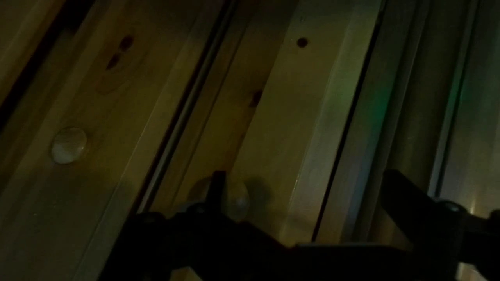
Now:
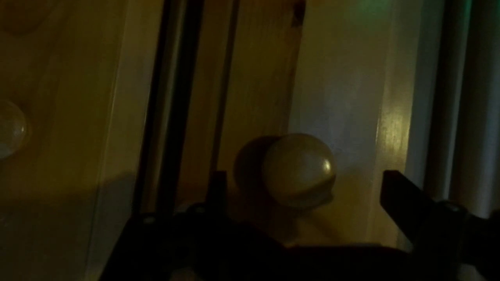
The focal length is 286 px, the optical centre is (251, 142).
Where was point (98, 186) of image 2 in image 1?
[111, 193]
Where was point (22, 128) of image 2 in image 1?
[82, 147]
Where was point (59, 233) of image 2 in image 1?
[79, 219]
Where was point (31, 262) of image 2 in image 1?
[57, 235]
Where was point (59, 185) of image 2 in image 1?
[90, 187]
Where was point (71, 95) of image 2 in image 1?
[116, 132]
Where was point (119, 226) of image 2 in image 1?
[115, 224]
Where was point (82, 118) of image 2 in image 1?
[117, 148]
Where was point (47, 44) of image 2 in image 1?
[114, 101]
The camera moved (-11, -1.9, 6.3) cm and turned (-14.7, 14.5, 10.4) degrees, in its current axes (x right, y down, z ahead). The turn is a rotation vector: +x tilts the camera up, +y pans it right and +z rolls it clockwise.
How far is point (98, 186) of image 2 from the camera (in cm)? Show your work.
In image 1: (111, 193)
Lens distortion: small
Without the rotation = (111, 193) rotated by (14.7, -14.5, -10.4) degrees = (19, 157)
Shift in x = 19 − 98 = -79 px
Pixels from centre = 19 − 251 = -232 px
Depth = (focal length × move right − pixels from centre × move ahead) ÷ shift = (286 × (-11) − (-232) × 6.3) ÷ (-79) = (-3146 − (-1461.6)) ÷ (-79) = -1684.4 ÷ (-79) = 21.3 cm
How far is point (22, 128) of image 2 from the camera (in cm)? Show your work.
In image 1: (82, 147)
Lens distortion: small
Without the rotation = (82, 147) rotated by (14.7, -14.5, -10.4) degrees = (-42, 111)
Shift in x = -42 − 22 = -64 px
Pixels from centre = -42 − 251 = -293 px
Depth = (focal length × move right − pixels from centre × move ahead) ÷ shift = (286 × (-11) − (-293) × 6.3) ÷ (-64) = (-3146 − (-1845.9)) ÷ (-64) = -1300.1 ÷ (-64) = 20.3 cm
